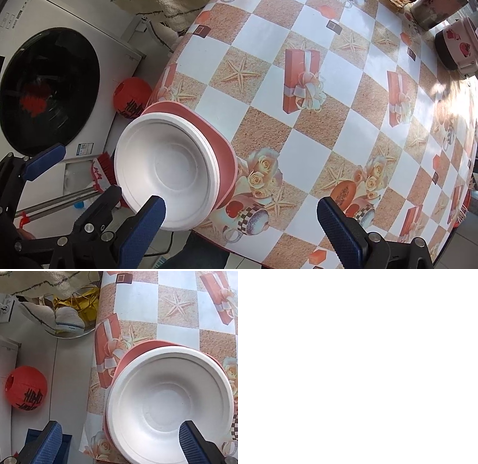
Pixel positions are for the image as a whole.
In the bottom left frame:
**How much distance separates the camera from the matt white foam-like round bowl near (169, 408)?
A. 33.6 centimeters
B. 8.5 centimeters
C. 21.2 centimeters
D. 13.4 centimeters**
C

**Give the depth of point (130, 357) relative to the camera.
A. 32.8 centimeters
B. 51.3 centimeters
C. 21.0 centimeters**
C

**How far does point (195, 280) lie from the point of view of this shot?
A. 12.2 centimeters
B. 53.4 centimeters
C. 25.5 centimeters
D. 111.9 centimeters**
C

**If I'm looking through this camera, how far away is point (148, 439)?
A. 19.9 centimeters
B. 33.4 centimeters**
A

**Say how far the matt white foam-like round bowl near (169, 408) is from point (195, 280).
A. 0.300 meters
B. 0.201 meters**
B

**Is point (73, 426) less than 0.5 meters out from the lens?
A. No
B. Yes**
A

